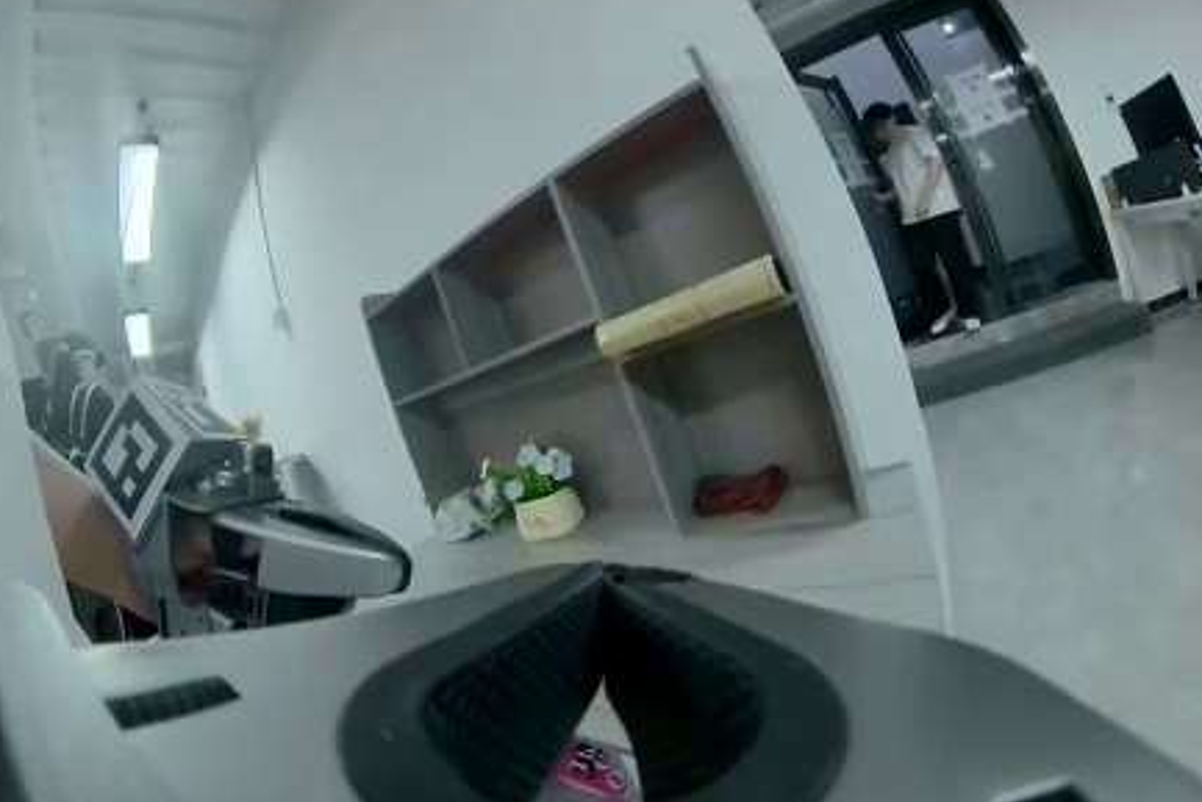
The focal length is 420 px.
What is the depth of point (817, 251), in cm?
52.6
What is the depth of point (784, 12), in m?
2.174
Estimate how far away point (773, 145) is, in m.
0.527
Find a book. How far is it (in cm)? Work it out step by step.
Position in the image: (695, 306)
Opposite edges: (598, 344), (781, 278)
Size in pixels = √((781 - 598)² + (344 - 278)²) = 195 px
Real size ≈ 22.3 cm
Depth = focal length · real size / size in pixels = 420 · 22.3 / 195 = 48.0 cm
